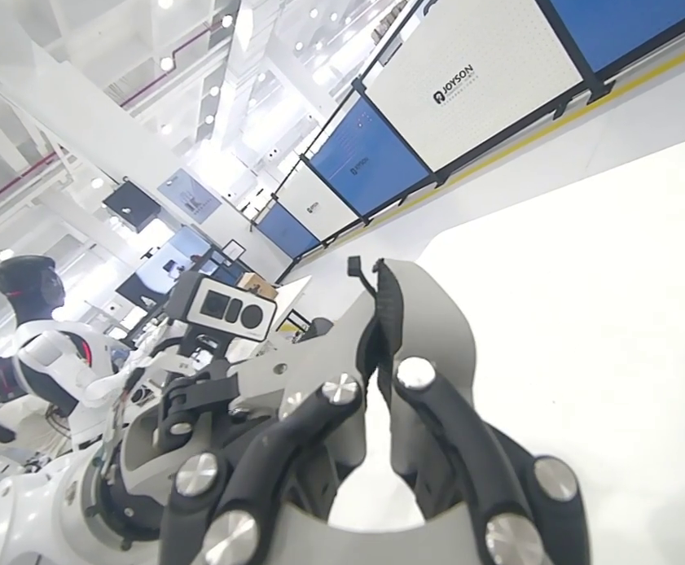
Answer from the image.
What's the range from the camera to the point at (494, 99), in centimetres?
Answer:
Roughly 240.8 centimetres from the viewpoint.
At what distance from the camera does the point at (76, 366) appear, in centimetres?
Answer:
About 134.1 centimetres.
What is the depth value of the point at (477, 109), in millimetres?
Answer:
About 2523 millimetres.
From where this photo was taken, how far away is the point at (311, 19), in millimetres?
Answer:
Roughly 5579 millimetres from the viewpoint.
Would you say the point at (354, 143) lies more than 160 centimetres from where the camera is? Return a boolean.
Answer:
True
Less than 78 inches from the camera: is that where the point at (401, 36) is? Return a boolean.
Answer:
False
